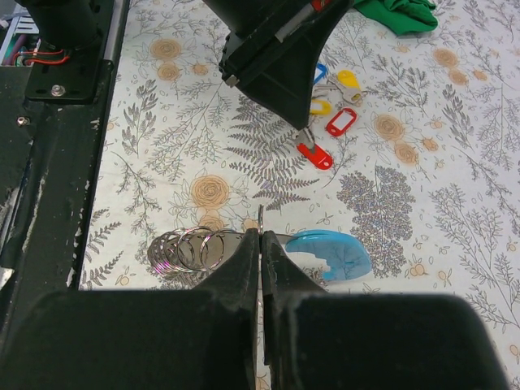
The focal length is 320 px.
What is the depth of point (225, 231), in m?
0.309
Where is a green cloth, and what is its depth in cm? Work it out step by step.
Position in the image: (405, 16)
Endpoints: (369, 17), (435, 17)
Apparent span = 435 - 369 = 66 px
Physical span ≈ 9.5 cm
Distance = focal length · physical span / apparent span = 320 · 9.5 / 66 = 46.1 cm
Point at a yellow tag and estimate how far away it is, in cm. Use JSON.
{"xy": [320, 107], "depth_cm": 39.5}
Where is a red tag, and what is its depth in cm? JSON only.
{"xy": [338, 126], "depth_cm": 38.3}
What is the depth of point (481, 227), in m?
0.350
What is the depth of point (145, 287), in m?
0.283
